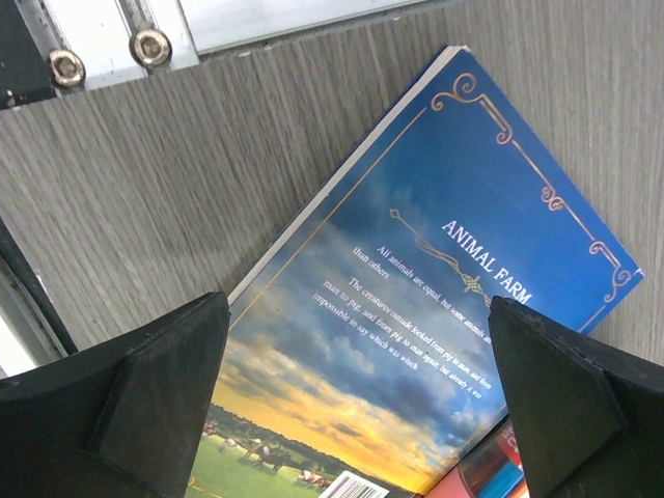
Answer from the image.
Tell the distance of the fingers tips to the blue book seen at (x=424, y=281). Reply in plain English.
About 1.8 in from the blue book seen at (x=424, y=281).

